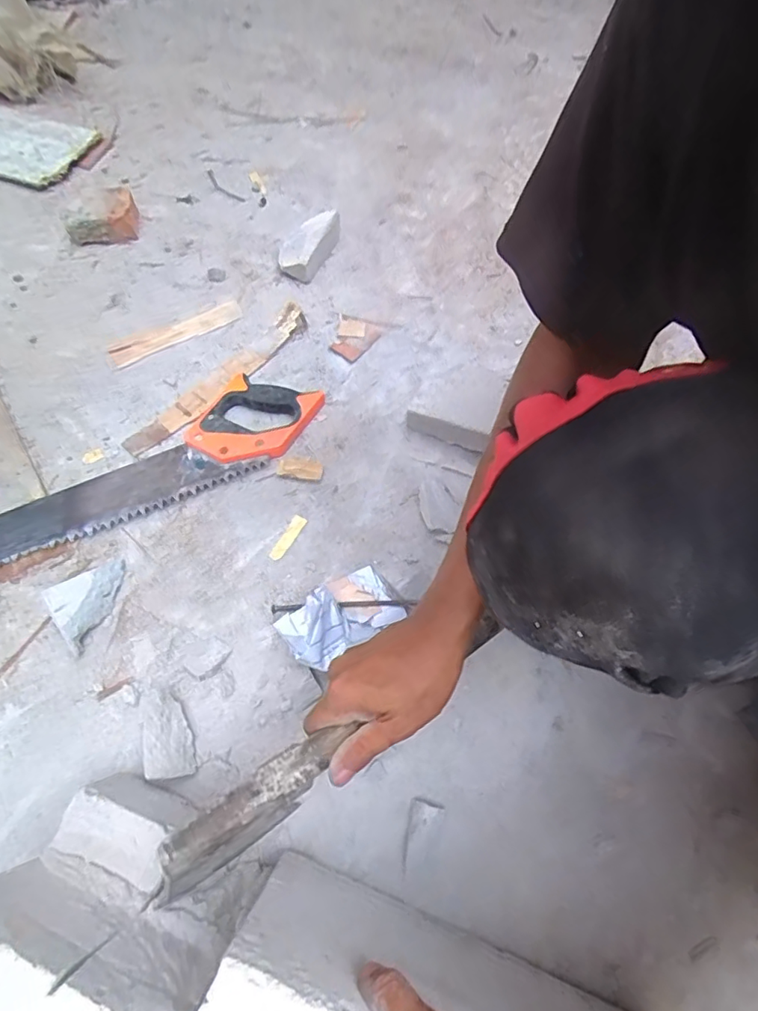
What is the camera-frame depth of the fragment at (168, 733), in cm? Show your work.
Opposite edges: (165, 688), (171, 779)
Physical size parallel to the image plane: about 8.5 cm
Apparent size = sqrt((171 - 165)^2 + (779 - 688)^2) = 91 px
Focal length: about 550 px
Distance = focal length * physical size / apparent size = 550 * 8.5 / 91 = 51.4 cm
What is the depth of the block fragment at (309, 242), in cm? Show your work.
Opposite edges: (336, 210), (286, 276)
Physical size parallel to the image plane: about 12.3 cm
Apparent size = sqrt((336 - 286)^2 + (276 - 210)^2) = 83 px
Distance = focal length * physical size / apparent size = 550 * 12.3 / 83 = 81.5 cm
